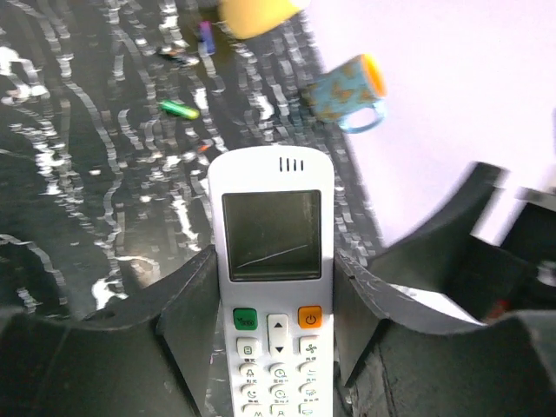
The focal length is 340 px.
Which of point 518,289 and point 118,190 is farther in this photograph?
point 118,190

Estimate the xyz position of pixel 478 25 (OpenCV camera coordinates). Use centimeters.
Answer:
(36.0, -33.7, 60.7)

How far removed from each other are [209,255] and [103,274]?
0.609 feet

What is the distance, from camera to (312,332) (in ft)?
0.452

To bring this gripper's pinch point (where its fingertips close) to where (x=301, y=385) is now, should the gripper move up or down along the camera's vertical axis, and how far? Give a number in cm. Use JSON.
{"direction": "down", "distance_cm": 5.6}

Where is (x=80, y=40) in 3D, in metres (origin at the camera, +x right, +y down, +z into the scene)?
(-0.180, -0.155, 0.303)

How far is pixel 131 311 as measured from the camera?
0.077 metres

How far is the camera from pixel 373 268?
0.221 metres

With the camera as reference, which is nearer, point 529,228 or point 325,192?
point 325,192

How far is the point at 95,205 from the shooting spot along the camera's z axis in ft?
0.915

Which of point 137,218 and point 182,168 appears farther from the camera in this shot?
point 182,168

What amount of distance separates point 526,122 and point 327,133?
13.92 inches

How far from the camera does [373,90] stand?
560 millimetres

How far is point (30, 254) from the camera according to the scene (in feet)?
0.772

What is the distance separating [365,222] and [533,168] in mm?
317

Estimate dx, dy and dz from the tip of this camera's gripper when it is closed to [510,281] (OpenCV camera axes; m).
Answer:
(0.149, 0.025, 0.064)

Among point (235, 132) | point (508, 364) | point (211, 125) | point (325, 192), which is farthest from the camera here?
point (235, 132)

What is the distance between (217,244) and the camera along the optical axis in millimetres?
129

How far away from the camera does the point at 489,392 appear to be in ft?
0.133

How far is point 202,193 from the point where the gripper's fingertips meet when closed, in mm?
241

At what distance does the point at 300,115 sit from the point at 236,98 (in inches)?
6.16

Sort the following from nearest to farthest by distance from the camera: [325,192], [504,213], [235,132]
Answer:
[325,192] → [235,132] → [504,213]

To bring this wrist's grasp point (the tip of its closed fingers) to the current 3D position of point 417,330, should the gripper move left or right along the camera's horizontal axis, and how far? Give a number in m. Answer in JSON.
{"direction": "right", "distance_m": 0.026}

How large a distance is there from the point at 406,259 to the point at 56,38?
335mm

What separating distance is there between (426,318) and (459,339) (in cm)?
3.2

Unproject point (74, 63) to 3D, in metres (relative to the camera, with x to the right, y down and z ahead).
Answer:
(-0.180, -0.130, 0.294)

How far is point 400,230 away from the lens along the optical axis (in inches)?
30.32
